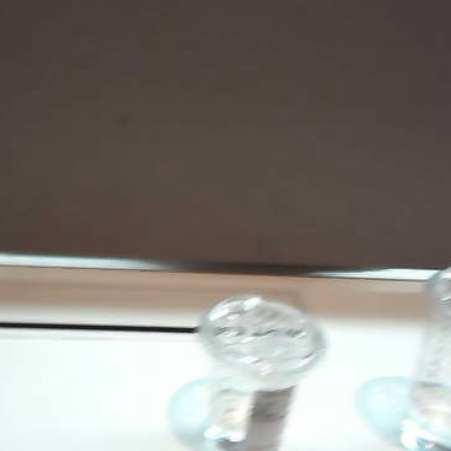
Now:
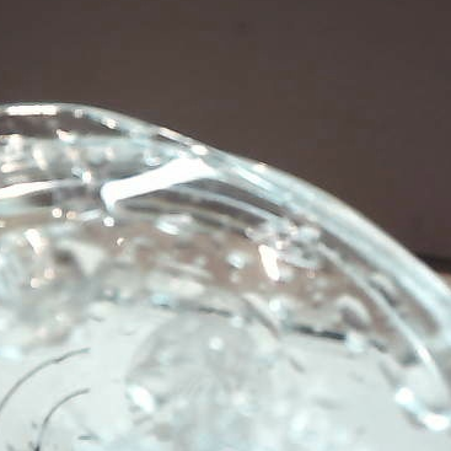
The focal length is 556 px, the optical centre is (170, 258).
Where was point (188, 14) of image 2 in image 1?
[79, 116]
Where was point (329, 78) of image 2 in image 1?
[183, 151]
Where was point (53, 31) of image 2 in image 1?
out of view
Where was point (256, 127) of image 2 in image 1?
[138, 188]
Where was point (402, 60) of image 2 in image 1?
[229, 136]
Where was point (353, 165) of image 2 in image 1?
[210, 207]
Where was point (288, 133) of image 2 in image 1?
[161, 190]
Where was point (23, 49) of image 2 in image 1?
out of view
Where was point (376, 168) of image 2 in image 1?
[226, 208]
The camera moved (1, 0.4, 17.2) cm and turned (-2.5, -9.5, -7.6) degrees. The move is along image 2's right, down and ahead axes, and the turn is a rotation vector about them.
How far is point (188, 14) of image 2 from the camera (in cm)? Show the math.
Same point in image 1: (79, 116)
Lens distortion: small
With the camera's turn undone = (79, 116) rotated by (2.5, 9.5, 7.6) degrees = (192, 87)
Disparity in y = 87 - 14 = 73 px
Pixels from centre = 87 - 258 = -171 px
Depth = (focal length · move down - pixels from centre · move ahead) / disparity = (556 · 0.4 - (-171) · 17.2) / 73 = (222.4 - (-2941.2)) / 73 = 3163.6 / 73 = 43.3 cm
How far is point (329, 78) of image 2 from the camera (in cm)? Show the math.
Same point in image 1: (183, 151)
Lens distortion: small
With the camera's turn undone = (183, 151) rotated by (2.5, 9.5, 7.6) degrees = (293, 132)
Disparity in y = 132 - 78 = 54 px
Pixels from centre = 132 - 258 = -126 px
Depth = (focal length · move down - pixels from centre · move ahead) / disparity = (556 · 0.4 - (-126) · 17.2) / 54 = (222.4 - (-2167.2)) / 54 = 2389.6 / 54 = 44.3 cm
